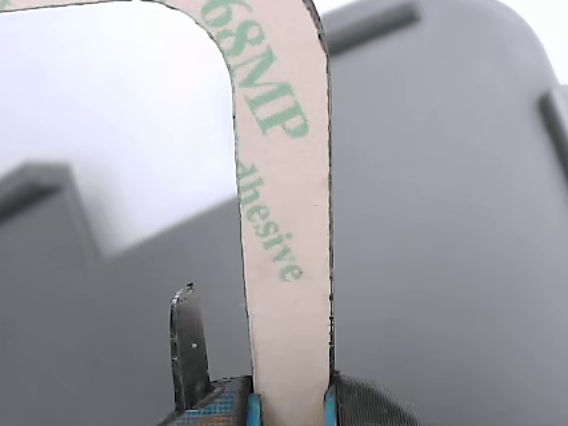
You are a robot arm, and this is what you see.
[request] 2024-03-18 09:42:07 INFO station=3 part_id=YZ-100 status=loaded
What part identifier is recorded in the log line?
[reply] The recorded part identifier is YZ-100.
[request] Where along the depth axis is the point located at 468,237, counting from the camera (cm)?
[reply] 26.8
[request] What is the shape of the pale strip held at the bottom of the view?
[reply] Flat band with a curved bend
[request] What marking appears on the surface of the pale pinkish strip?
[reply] Green printed letters and numerals
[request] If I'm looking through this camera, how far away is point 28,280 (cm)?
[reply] 31.6
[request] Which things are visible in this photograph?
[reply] A strip with printed lettering, a blurred grey object with raised edges, a bright white area and dark gripper parts are visible.
